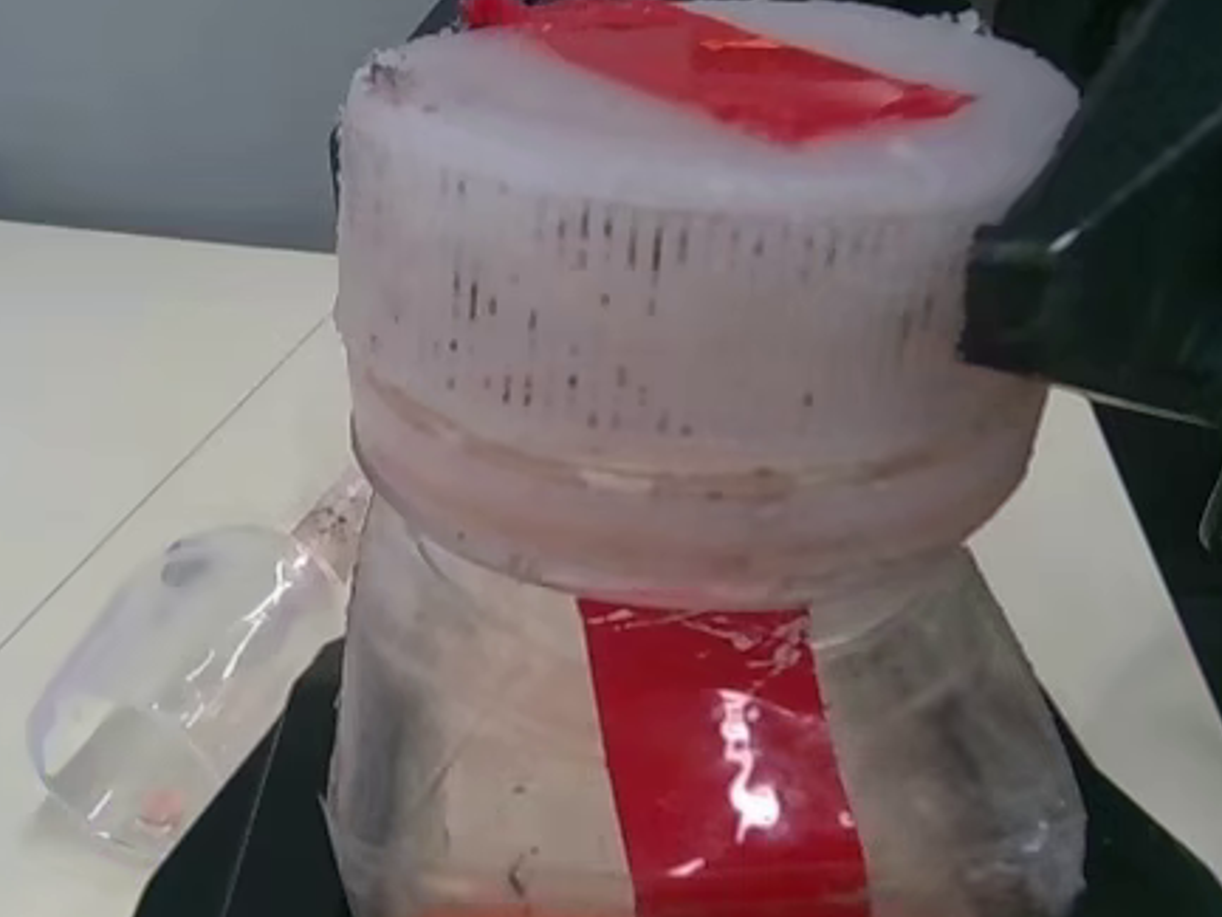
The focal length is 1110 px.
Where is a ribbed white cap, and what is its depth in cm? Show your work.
Pixel: (650, 337)
Edge pixels: (342, 285), (960, 308)
Apparent span = √((960 - 342)² + (308 - 285)²) = 618 px
True span ≈ 3.2 cm
Distance = focal length × true span / apparent span = 1110 × 3.2 / 618 = 5.7 cm
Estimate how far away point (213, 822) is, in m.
0.068
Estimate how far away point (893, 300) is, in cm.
5.2
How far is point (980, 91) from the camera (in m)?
0.063
